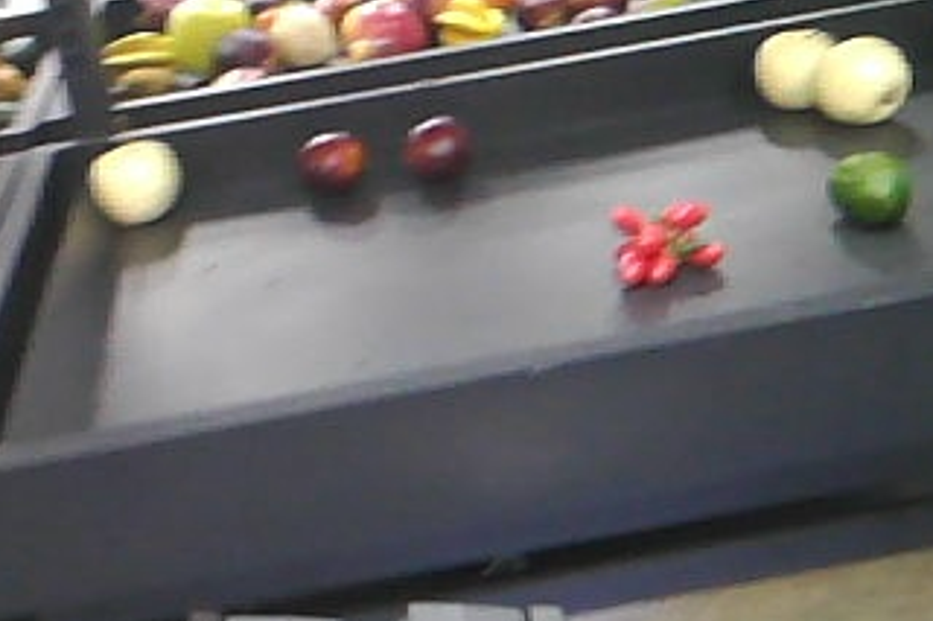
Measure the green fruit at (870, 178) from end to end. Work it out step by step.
True size ≈ 5.6 cm
Edges: (870, 153), (870, 225)
Size in pixels = 225 - 153 = 72 px
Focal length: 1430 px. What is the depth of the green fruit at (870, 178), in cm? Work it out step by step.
Distance = focal length × true size / size in pixels = 1430 × 5.6 / 72 = 111.2 cm
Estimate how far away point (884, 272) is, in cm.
102.0
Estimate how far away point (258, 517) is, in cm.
82.9
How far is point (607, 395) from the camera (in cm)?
82.6
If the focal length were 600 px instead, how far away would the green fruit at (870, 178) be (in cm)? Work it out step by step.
Distance = focal length × true size / size in pixels = 600 × 5.6 / 72 = 46.7 cm
